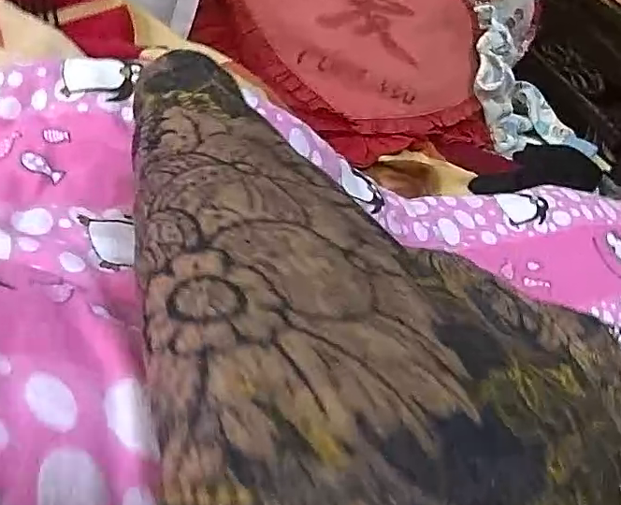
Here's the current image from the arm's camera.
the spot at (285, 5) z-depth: 0.599 metres
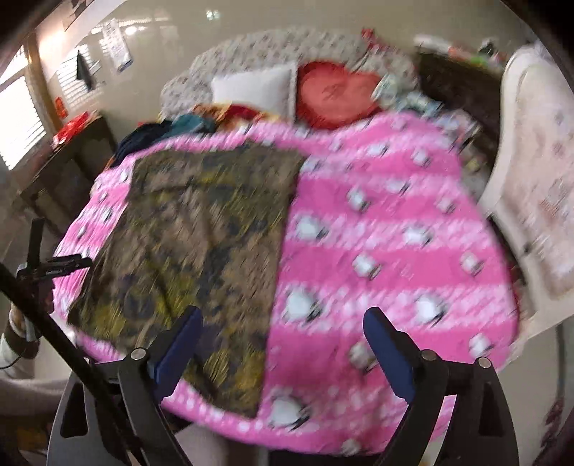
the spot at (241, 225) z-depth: 0.358 metres
